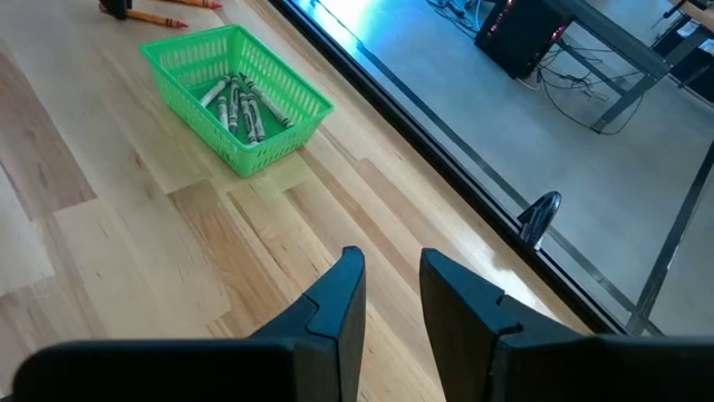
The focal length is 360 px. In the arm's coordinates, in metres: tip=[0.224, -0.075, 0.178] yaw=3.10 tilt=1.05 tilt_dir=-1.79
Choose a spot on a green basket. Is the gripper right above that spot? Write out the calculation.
Green basket: at (192, 59)
Going straight down, the gripper lands at: (298, 388)
Offset right in the image ≈ -0.148 m
Offset up in the image ≈ 0.285 m
Image right, in the arm's axes = (cos(yaw), sin(yaw)) = (cos(3.10), sin(3.10)) = (-0.999, 0.042)
Image up, in the arm's axes = (-sin(yaw), cos(yaw)) = (-0.042, -0.999)
Move = offset right × image right + offset up × image up = -0.148 × (-0.999, 0.042) + 0.285 × (-0.042, -0.999) = (0.136, -0.291) m
Target = tip + move = (0.224, -0.075) + (0.136, -0.291) = (0.360, -0.366) m
Distance to move = √(0.136² + (-0.291)²) = 0.321 m
Lined up (within 0.02 m)? 0.321 ≥ 0.02, so no
